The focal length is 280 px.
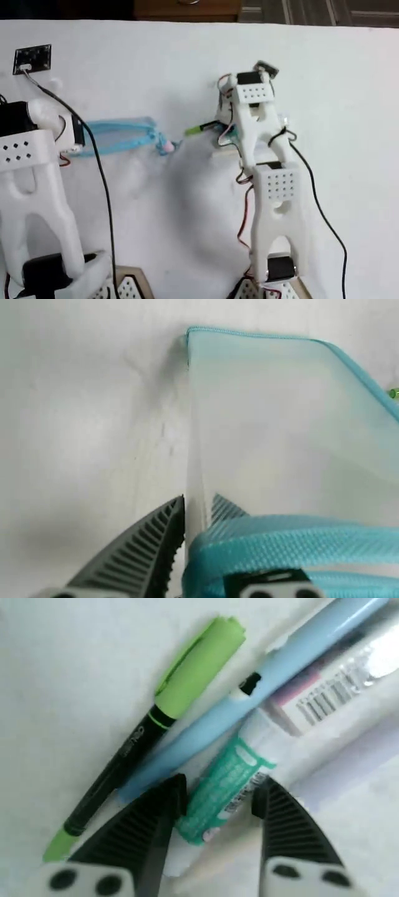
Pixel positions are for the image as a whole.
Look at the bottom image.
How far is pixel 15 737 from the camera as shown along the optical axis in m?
0.131

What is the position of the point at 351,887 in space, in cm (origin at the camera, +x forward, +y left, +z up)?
(7.2, -3.7, -3.6)

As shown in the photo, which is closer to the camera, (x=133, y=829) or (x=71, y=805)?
(x=133, y=829)

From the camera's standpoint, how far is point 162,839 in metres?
0.105

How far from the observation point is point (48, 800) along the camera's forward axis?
143 millimetres

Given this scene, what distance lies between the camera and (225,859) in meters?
0.157

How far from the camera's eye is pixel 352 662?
107mm

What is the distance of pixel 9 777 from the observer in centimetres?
13.8

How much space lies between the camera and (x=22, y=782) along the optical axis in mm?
139

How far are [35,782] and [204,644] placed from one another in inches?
4.18

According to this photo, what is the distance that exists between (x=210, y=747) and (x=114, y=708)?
0.153ft

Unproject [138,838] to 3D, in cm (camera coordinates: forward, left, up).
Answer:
(9.4, 2.3, -3.0)

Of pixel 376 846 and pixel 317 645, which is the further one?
pixel 376 846

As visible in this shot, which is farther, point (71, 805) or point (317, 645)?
point (71, 805)

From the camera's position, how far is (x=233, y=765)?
12.3 cm

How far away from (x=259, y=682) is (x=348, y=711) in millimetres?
46

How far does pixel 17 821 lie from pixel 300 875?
5.67 inches
